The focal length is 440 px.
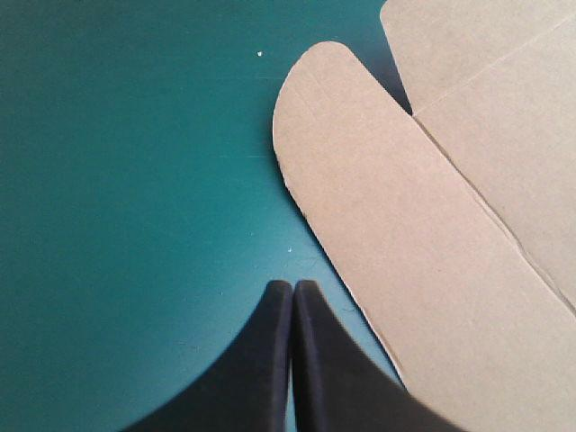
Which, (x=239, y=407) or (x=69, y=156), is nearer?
(x=239, y=407)

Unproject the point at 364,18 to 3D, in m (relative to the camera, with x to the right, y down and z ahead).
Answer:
(0.070, -0.160, 0.404)

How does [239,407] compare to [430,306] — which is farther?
[430,306]

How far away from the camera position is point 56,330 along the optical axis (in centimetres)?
25.1

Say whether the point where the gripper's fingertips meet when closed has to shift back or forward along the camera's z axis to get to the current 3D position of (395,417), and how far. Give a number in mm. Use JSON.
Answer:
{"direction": "back", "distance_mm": 60}

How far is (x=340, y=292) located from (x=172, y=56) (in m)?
0.239

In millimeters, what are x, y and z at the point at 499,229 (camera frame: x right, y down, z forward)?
(123, 20, 261)

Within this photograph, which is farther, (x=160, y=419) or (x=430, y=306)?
(x=430, y=306)

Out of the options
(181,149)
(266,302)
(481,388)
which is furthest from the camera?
(181,149)

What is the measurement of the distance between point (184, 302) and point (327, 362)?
0.198 metres

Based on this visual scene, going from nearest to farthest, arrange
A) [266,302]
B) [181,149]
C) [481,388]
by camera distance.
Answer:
[266,302] < [481,388] < [181,149]

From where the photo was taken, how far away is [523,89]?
0.917ft

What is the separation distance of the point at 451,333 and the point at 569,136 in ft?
0.438

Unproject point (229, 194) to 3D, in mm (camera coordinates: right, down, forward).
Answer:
(-39, 0, 303)

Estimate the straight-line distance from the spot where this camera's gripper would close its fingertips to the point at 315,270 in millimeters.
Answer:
155

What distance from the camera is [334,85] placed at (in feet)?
1.070

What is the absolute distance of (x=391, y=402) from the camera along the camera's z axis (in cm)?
6.7

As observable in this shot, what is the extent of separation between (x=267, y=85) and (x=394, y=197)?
143 millimetres

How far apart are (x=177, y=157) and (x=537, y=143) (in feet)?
0.763

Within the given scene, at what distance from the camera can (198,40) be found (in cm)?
38.3

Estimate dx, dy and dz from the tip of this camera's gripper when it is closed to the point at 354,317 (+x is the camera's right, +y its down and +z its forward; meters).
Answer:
(0.038, 0.040, 0.139)

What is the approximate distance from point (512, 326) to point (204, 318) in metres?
0.169

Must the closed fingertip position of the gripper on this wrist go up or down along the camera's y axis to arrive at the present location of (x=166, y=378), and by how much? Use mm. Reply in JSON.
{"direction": "down", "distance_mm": 66}

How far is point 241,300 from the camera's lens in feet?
0.868

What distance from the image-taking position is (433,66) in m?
0.309

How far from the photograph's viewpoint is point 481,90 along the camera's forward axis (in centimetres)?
29.1

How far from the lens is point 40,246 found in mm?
278
